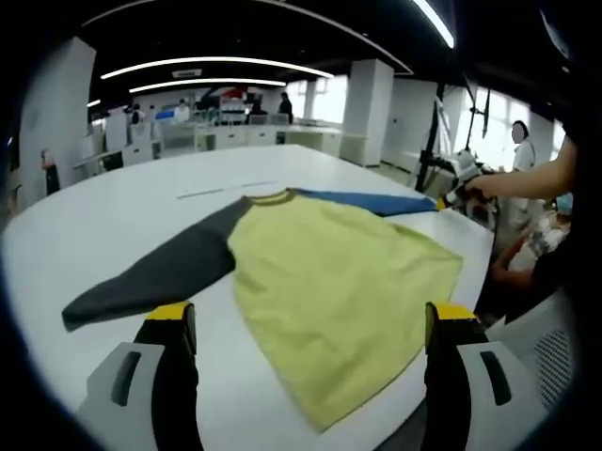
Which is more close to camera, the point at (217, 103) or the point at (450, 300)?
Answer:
the point at (450, 300)
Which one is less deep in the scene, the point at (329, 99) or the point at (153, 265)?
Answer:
the point at (153, 265)
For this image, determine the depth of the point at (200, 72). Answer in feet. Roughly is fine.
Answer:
14 ft
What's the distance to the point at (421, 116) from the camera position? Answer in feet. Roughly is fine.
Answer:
13 ft
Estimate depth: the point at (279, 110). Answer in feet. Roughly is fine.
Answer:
14 ft
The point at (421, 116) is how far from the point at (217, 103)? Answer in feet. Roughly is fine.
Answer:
19 ft
